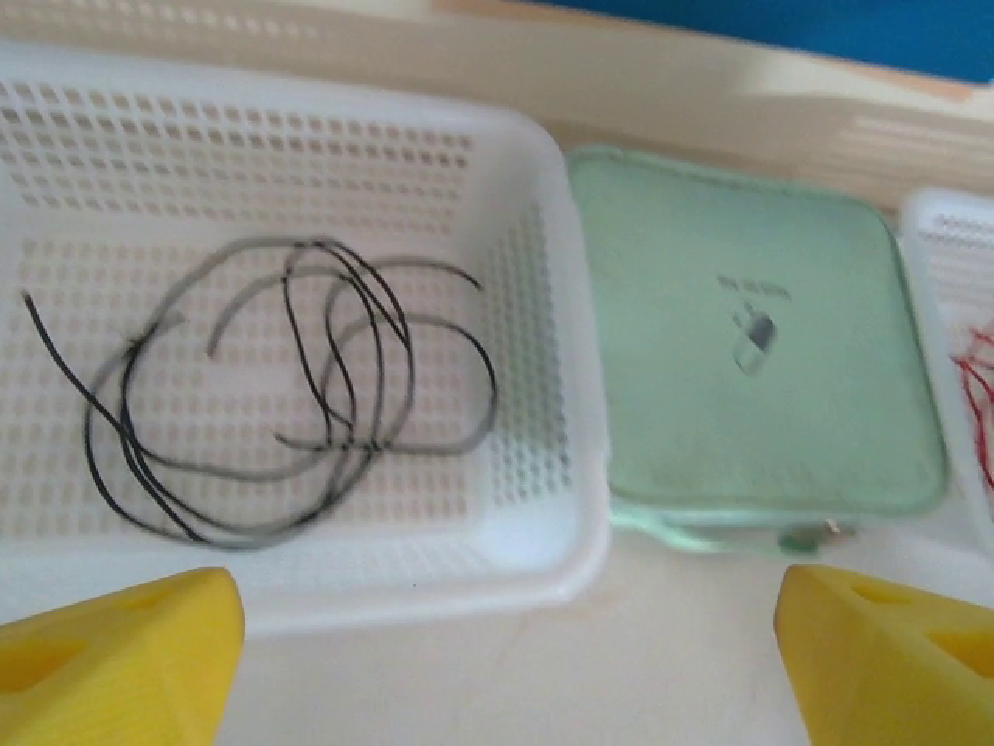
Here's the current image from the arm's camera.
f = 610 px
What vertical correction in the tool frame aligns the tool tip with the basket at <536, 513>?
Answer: 13.2 centimetres down.
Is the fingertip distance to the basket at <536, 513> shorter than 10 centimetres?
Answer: No.
